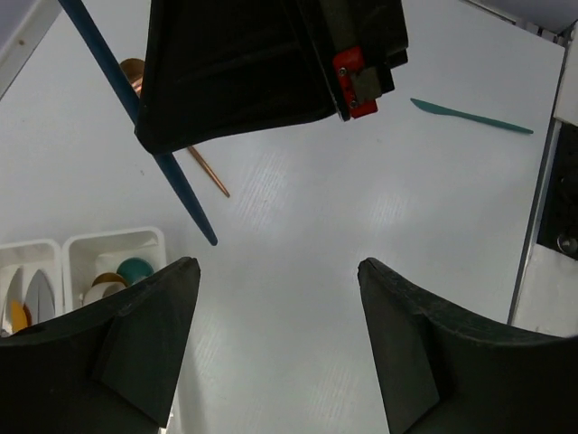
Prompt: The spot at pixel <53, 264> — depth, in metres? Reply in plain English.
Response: The spot at pixel <53, 264> is at a depth of 0.392 metres.

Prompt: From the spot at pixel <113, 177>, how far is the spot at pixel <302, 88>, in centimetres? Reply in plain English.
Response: As the crow flies, the spot at pixel <113, 177> to the spot at pixel <302, 88> is 38.3 centimetres.

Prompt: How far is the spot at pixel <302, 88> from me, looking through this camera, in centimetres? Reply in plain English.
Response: Relative to the camera, the spot at pixel <302, 88> sits at a depth of 11.4 centimetres.

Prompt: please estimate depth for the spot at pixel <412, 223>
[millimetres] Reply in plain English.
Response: The spot at pixel <412, 223> lies at roughly 468 millimetres from the camera.

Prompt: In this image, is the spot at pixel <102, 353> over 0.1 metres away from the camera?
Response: no

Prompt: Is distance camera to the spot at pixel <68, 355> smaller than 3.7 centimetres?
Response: no

